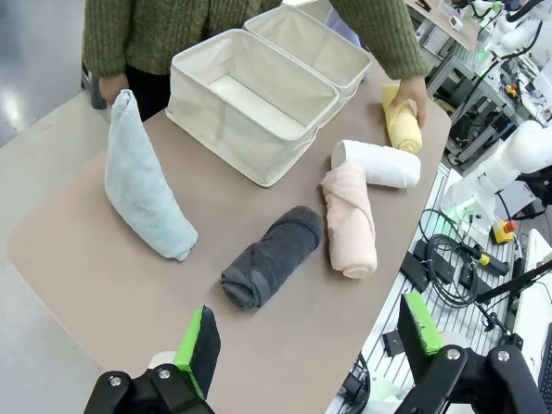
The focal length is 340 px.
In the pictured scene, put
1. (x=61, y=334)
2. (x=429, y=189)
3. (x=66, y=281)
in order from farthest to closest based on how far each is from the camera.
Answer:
1. (x=61, y=334)
2. (x=429, y=189)
3. (x=66, y=281)

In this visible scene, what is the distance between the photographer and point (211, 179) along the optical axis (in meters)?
0.621

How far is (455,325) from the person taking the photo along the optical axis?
81.2 cm

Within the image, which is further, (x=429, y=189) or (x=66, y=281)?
(x=429, y=189)

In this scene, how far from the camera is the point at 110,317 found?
447 mm

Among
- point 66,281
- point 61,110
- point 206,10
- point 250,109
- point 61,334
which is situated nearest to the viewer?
point 66,281

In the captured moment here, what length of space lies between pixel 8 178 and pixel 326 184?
1.557 meters

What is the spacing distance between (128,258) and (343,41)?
0.720 meters

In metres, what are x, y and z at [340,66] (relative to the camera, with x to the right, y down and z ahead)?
(0.173, -0.380, 0.844)

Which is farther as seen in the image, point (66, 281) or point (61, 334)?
point (61, 334)

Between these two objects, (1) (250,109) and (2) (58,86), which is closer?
(1) (250,109)

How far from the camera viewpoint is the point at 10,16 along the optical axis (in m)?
1.819

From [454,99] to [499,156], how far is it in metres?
2.438

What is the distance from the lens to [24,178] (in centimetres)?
132.3

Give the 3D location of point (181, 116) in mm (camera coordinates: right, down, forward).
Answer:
(-187, -181, 634)

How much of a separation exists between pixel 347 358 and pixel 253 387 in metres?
0.172

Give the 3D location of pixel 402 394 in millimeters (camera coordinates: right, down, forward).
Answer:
(292, 429, 654)

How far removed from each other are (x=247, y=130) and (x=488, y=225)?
0.913m

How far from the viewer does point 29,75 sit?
5.350 ft

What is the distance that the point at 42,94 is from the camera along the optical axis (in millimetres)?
1598

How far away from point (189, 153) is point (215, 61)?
22.8 cm

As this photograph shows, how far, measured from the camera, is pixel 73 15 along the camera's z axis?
2.024m

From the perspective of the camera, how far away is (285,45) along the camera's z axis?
0.881 m
